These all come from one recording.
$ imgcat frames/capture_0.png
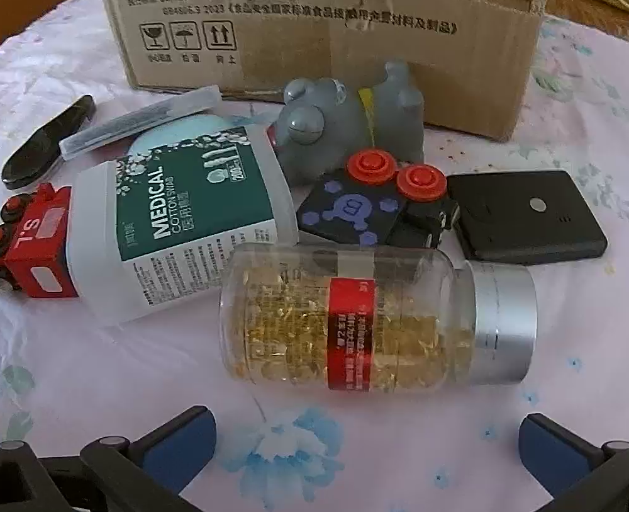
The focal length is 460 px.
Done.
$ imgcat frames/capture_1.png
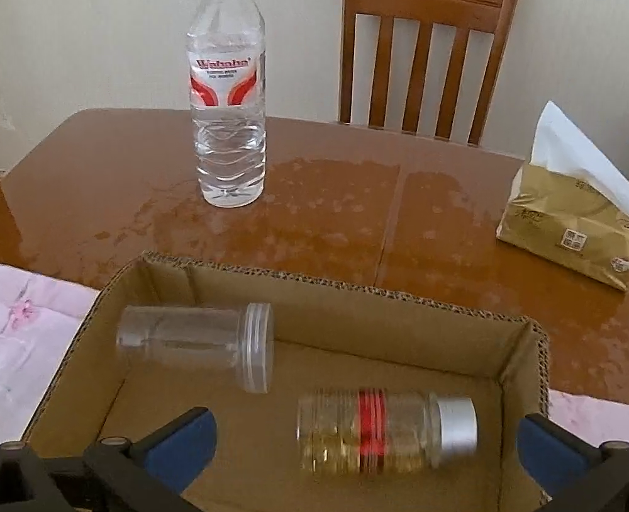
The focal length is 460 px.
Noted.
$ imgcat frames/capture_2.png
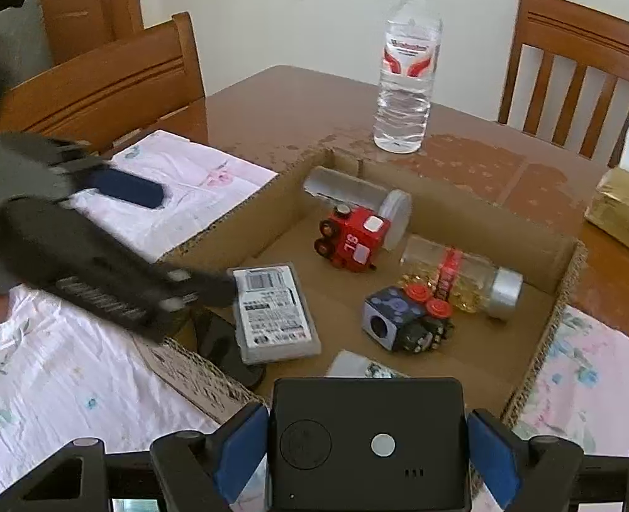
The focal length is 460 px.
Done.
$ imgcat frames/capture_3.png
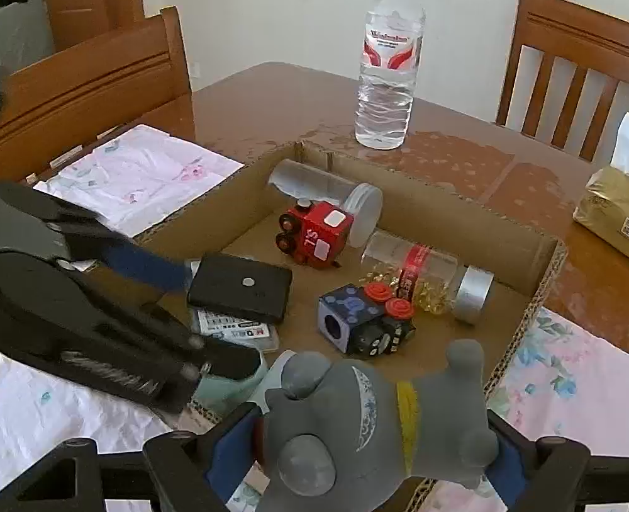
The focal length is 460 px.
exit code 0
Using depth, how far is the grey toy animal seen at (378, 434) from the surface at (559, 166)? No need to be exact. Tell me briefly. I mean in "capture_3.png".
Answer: Straight line: 54 centimetres.
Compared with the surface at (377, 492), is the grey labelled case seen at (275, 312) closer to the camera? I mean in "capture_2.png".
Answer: nope
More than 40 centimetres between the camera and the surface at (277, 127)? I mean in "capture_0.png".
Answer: nope
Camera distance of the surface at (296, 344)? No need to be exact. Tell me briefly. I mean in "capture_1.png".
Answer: Depth: 30 centimetres.
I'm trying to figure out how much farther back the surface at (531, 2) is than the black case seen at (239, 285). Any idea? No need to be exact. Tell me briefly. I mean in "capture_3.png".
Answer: My estimate is 61 centimetres.
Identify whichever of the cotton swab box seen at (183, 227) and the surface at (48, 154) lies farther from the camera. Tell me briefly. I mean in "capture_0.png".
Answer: The farther one is the surface at (48, 154).
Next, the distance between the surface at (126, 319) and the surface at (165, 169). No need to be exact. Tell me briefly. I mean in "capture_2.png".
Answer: roughly 41 centimetres
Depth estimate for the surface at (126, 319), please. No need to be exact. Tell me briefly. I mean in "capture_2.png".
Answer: That's 17 centimetres.
